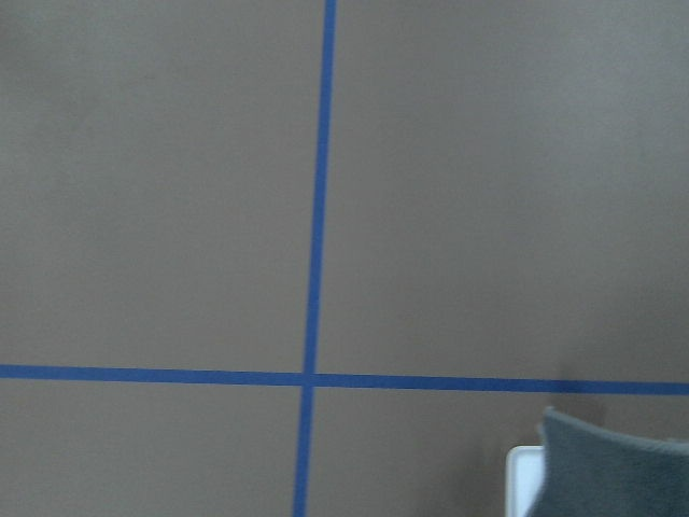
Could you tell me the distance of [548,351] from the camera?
0.41 meters

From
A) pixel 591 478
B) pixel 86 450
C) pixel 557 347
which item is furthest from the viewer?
pixel 557 347

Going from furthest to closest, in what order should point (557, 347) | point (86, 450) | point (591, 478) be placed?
point (557, 347) > point (86, 450) > point (591, 478)

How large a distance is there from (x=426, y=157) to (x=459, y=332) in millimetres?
149

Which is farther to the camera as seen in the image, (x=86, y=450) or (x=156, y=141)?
(x=156, y=141)

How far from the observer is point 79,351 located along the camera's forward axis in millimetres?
389

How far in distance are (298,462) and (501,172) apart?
290 mm

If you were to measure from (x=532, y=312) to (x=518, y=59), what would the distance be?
0.737 feet

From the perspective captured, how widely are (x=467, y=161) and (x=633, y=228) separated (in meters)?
0.15

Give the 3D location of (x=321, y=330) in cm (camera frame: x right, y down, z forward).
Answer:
(-1.9, 5.5, 40.2)

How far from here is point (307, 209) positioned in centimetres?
41.6

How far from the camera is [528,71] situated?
44.5 cm

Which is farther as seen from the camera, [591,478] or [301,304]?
[301,304]

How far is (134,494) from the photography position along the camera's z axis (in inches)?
14.79

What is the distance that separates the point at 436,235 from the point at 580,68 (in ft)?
0.67

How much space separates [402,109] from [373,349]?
207mm

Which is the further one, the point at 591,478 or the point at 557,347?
the point at 557,347

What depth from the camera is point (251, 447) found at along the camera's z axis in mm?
385

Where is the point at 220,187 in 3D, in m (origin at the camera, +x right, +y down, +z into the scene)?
(-0.103, -0.061, 0.415)

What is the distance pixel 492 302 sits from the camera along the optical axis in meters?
0.41

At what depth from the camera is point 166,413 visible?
0.39 m

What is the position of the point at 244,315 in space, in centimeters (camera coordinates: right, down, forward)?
(-8.0, 4.3, 40.0)

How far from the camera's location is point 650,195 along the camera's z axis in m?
0.43
